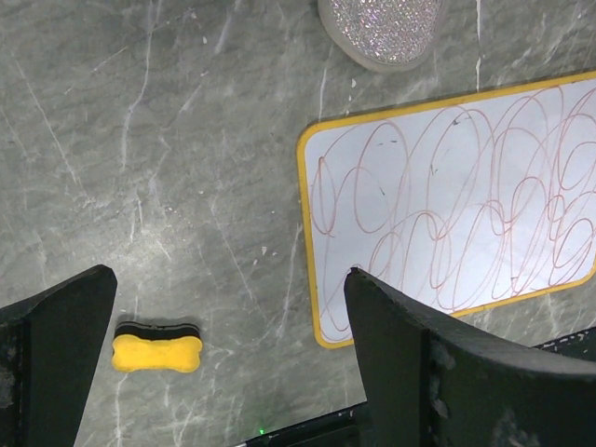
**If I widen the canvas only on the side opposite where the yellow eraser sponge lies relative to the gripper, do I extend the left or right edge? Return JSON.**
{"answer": "right"}

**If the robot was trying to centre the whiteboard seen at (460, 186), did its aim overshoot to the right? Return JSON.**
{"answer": "no"}

